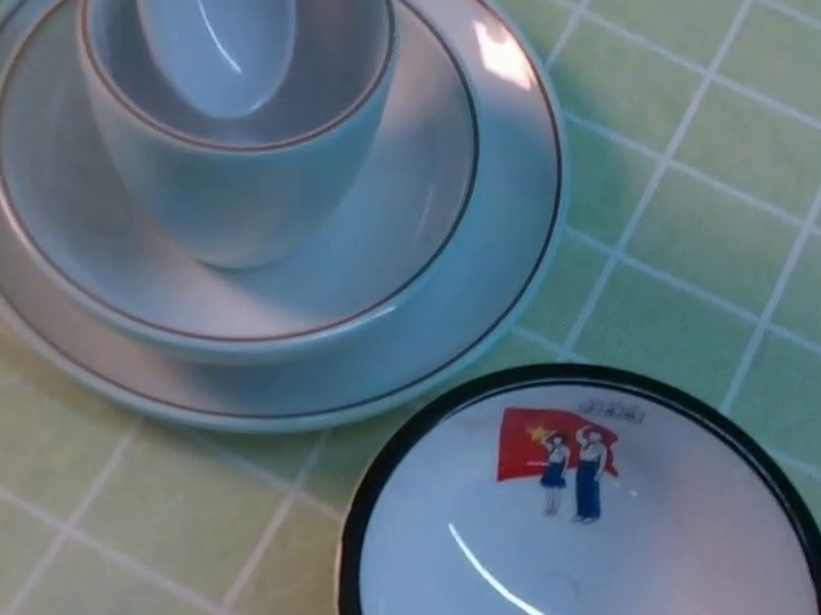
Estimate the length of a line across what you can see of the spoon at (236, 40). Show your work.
Real size: about 3.4 cm
Edge pixels: (147, 40), (294, 40)
Apparent size = 294 - 147 = 147 px
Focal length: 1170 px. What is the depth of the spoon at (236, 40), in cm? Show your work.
Depth = focal length * real size / apparent size = 1170 * 3.4 / 147 = 27.1 cm
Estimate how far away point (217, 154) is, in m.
0.263
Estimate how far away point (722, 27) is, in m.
0.396
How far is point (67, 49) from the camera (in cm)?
32.9
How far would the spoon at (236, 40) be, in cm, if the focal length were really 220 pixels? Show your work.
Depth = focal length * real size / apparent size = 220 * 3.4 / 147 = 5.1 cm
